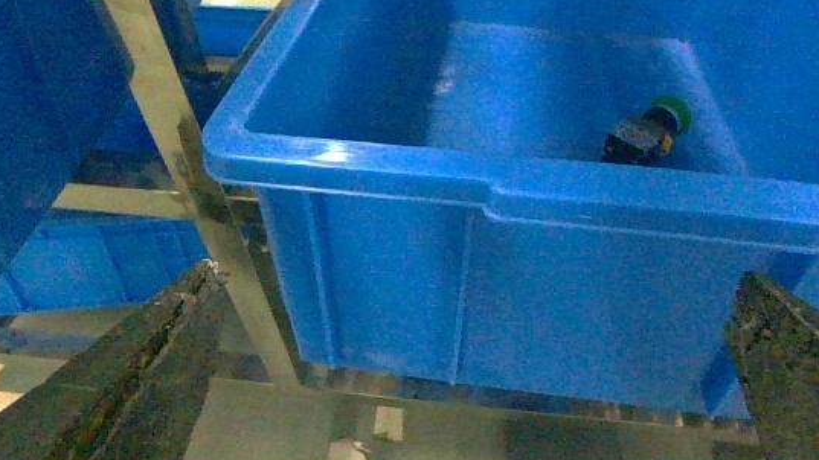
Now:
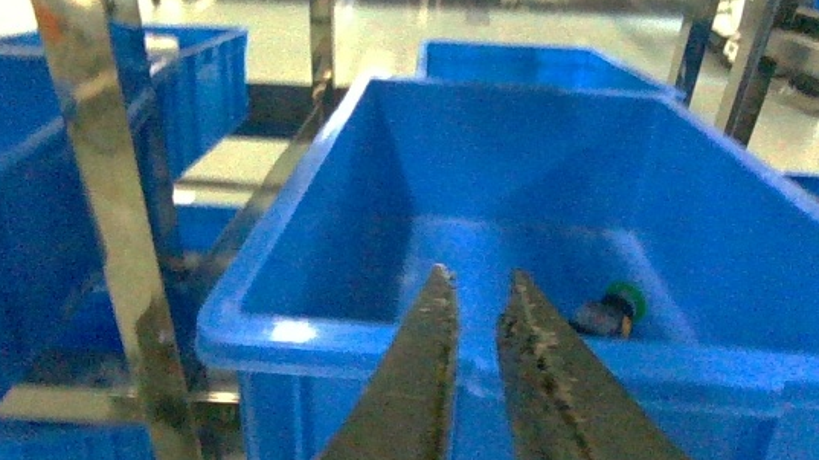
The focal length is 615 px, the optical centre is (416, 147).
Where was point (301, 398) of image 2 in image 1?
[315, 213]
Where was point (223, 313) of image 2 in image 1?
[228, 128]
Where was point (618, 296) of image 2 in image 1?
[662, 110]
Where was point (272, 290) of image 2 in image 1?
[282, 105]
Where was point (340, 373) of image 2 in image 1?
[352, 193]
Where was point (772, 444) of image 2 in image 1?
[803, 279]
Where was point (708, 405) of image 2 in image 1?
[741, 238]
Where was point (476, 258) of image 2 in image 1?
[517, 66]
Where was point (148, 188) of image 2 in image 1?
out of view
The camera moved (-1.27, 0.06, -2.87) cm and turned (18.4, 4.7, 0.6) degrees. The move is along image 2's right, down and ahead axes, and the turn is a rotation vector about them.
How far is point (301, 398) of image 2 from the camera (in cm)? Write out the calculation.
Match in image 1: (315, 213)
Lens distortion: small
With the camera's turn undone = (315, 213) rotated by (-18.4, -4.7, -0.6) degrees = (252, 433)
Disparity in x = 252 - 301 = -49 px
Pixels from centre = 252 - 416 = -164 px
Depth = (focal length · move right - pixels from centre · move ahead) / disparity = (615 · (-1.27) - (-164) · (-2.87)) / (-49) = (-781.05 - 470.68) / (-49) = -1251.73 / (-49) = 25.5 cm
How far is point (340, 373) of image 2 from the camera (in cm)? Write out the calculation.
Match in image 1: (352, 193)
Lens distortion: small
With the camera's turn undone = (352, 193) rotated by (-18.4, -4.7, -0.6) degrees = (294, 407)
Disparity in x = 294 - 340 = -46 px
Pixels from centre = 294 - 416 = -122 px
Depth = (focal length · move right - pixels from centre · move ahead) / disparity = (615 · (-1.27) - (-122) · (-2.87)) / (-46) = (-781.05 - 350.14) / (-46) = -1131.19 / (-46) = 24.6 cm
